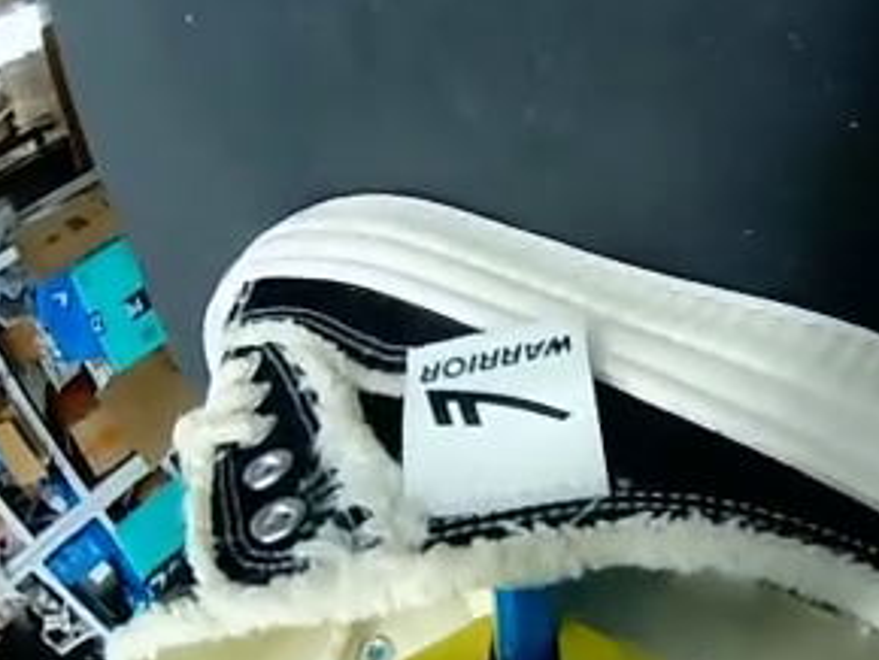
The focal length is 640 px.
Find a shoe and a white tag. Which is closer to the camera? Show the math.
Shoe: at (798, 537), depth ~ 8.1 cm
White tag: at (504, 419), depth ~ 10.4 cm
Compare the depths: 8.1 < 10.4
Closer to the camera: shoe
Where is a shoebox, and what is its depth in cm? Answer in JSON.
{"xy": [65, 234], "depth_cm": 122.1}
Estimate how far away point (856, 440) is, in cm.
8.6
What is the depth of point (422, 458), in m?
0.104
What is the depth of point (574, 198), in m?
0.135
